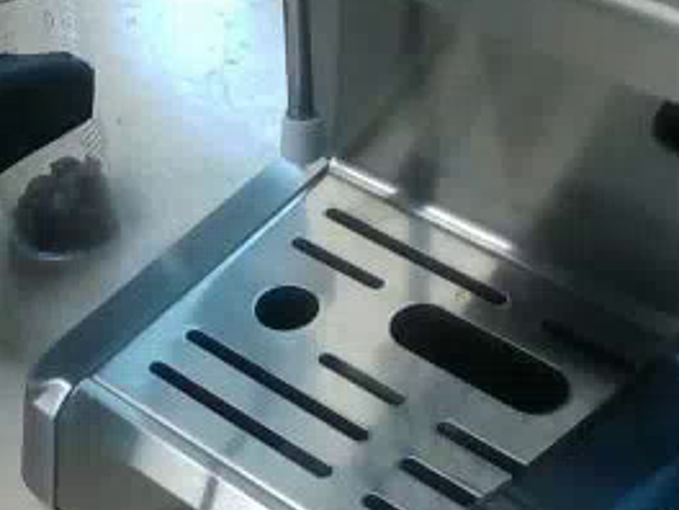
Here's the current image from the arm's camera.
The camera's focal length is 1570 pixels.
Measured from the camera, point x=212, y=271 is 47.3 cm away.
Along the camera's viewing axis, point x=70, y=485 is 45.4 cm out.
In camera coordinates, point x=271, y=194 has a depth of 49.9 cm.
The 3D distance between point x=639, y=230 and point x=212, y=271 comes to 12.5 cm.
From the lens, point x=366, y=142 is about 48.7 cm away.
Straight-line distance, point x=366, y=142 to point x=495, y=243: 5.1 cm.
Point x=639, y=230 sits 43.4 cm from the camera.
